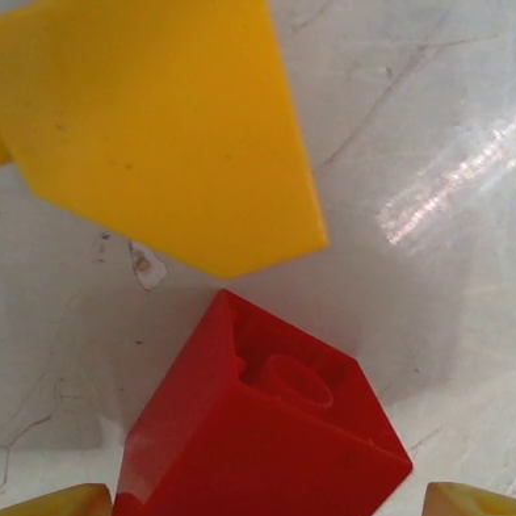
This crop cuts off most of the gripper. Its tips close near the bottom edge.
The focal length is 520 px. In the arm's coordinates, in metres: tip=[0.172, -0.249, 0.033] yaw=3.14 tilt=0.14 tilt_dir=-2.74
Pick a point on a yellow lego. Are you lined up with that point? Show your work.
Yellow lego: pixel (146, 125)
Spot straight below the gripper: (267, 511)
Gap right in the picture: about -0.013 m
Gap up in the picture: about 0.067 m
Picture right, in the arm's axes = (cos(yaw), sin(yaw)) = (cos(3.14), sin(3.14)) = (-1.000, 0.002)
Picture up, in the arm's axes = (-sin(yaw), cos(yaw)) = (-0.002, -1.000)
Move = gap right * picture right + gap up * picture up = -0.013 * (-1.000, 0.002) + 0.067 * (-0.002, -1.000) = (0.013, -0.067) m
Target = tip + move = (0.172, -0.249) + (0.013, -0.067) = (0.185, -0.316) m
Distance to move = sqrt(0.013^2 + (-0.067)^2) = 0.068 m
Lined up (within 0.02 m)? 0.068 >= 0.02, so no
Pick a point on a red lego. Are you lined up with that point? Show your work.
Red lego: pixel (258, 493)
Spot straight below the gripper: (267, 511)
Gap right in the picture: about -0.003 m
Gap up in the picture: about 0.018 m
Picture right, in the arm's axes = (cos(yaw), sin(yaw)) = (cos(3.14), sin(3.14)) = (-1.000, 0.002)
Picture up, in the arm's axes = (-sin(yaw), cos(yaw)) = (-0.002, -1.000)
Move = gap right * picture right + gap up * picture up = -0.003 * (-1.000, 0.002) + 0.018 * (-0.002, -1.000) = (0.003, -0.018) m
Target = tip + move = (0.172, -0.249) + (0.003, -0.018) = (0.175, -0.267) m
Distance to move = sqrt(0.003^2 + (-0.018)^2) = 0.018 m
Lined up (within 0.02 m)? 0.018 < 0.02, so yes
